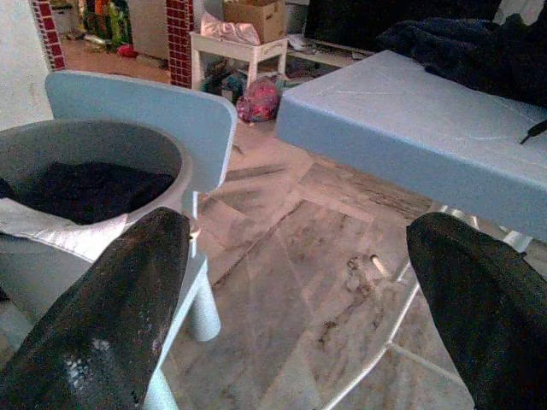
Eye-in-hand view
Prompt: Camera-to-surface at [496, 262] range in millimeters? Roughly is fine. Tell me briefly.
Response: It's about 70 millimetres away.

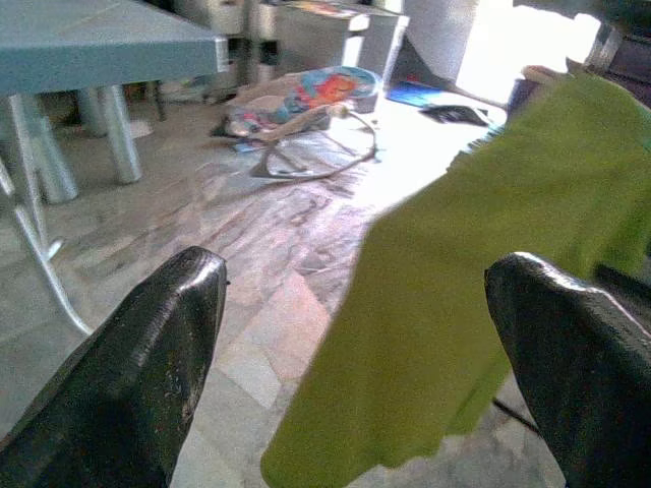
Prompt: Camera-to-surface at [159, 35] range in millimeters? Roughly is fine. Tell me briefly.
Response: It's about 474 millimetres away.

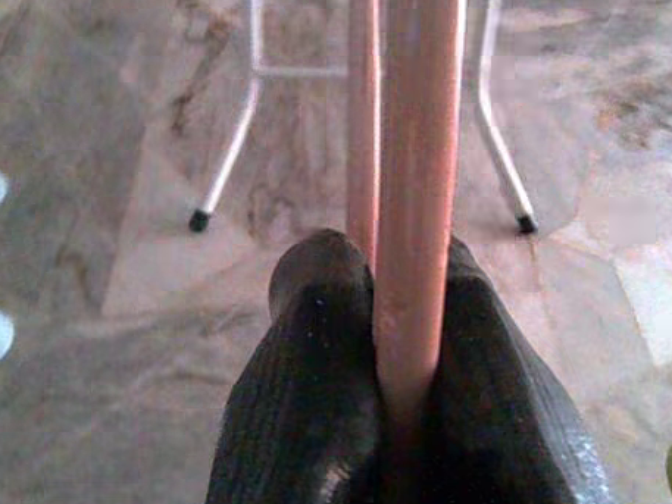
Prompt: Camera-to-surface at [163, 260] range in millimeters? Roughly is fine. Tell me briefly.
Response: It's about 864 millimetres away.

